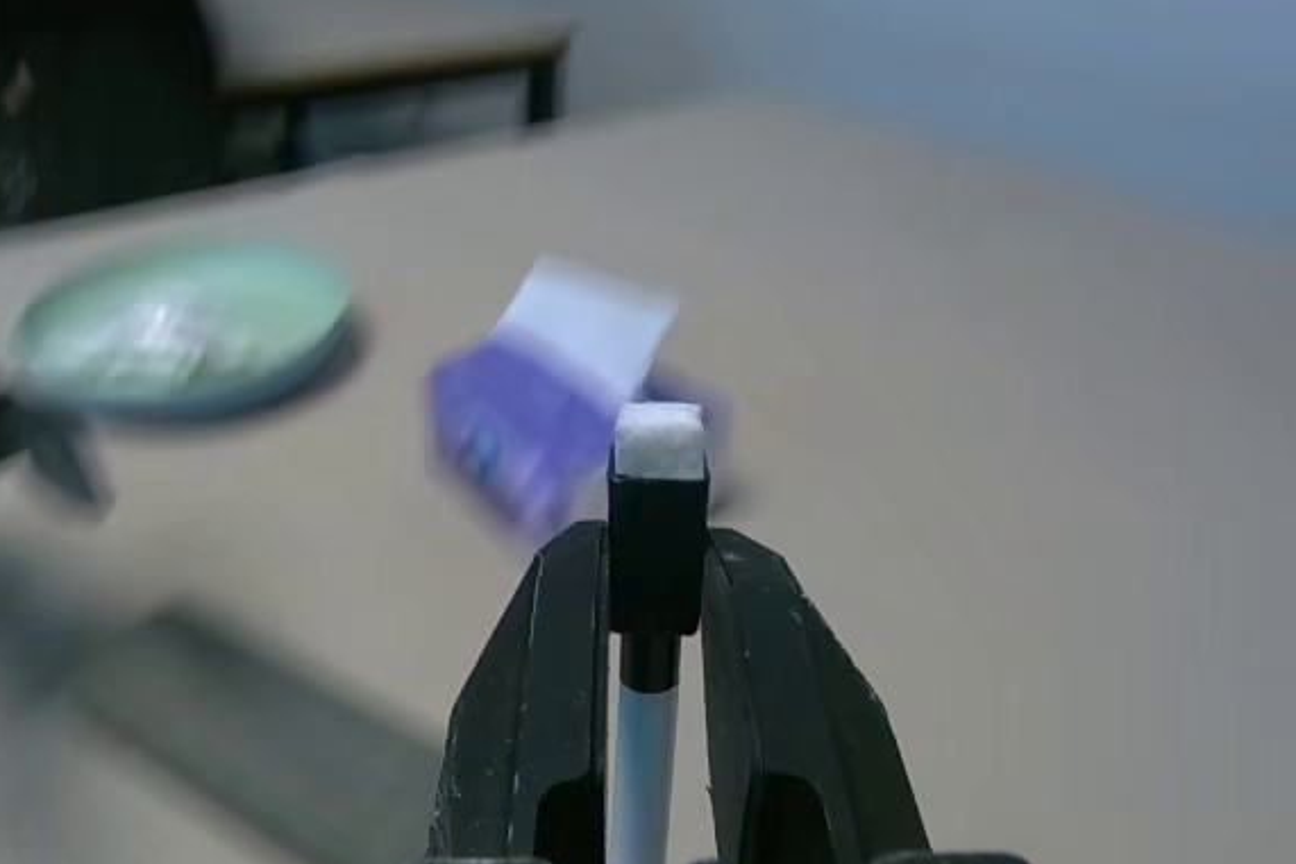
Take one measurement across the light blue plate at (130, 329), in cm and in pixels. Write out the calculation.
True size ~ 18.9 cm
Edges: (12, 329), (343, 329)
Apparent size = 343 - 12 = 331 px
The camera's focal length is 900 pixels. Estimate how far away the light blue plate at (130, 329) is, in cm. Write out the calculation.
Distance from the camera = focal length * true size / apparent size = 900 * 18.9 / 331 = 51.4 cm
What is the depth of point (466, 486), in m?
0.420
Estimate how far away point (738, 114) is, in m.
1.106
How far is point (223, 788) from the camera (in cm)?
28.5
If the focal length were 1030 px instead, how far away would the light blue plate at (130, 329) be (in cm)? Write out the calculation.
Distance from the camera = focal length * true size / apparent size = 1030 * 18.9 / 331 = 58.8 cm
